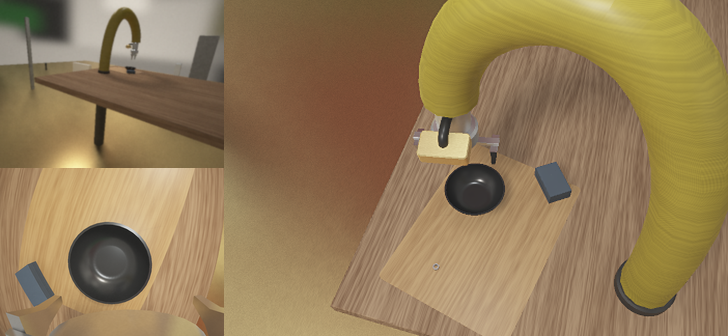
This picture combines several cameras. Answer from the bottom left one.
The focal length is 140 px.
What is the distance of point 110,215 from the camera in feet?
0.623

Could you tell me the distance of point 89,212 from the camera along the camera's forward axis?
193 mm

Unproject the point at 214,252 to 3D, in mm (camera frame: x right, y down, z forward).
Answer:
(155, 1, 178)

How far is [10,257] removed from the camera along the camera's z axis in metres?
0.229

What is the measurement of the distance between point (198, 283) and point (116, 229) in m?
0.153

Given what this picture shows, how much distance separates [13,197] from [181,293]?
1.093ft

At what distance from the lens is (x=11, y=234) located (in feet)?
0.722

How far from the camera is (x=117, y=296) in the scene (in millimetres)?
185

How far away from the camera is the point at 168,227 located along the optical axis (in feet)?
0.597

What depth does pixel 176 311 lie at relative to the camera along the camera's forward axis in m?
0.202

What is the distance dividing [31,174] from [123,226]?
19.2cm

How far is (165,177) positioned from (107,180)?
0.266ft

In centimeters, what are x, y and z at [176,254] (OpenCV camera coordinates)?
(9.2, 0.4, 18.7)

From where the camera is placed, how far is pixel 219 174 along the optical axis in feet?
0.505

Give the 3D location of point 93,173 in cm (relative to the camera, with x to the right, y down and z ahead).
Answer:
(-2.9, -11.3, 18.3)

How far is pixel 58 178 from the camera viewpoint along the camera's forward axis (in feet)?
0.624
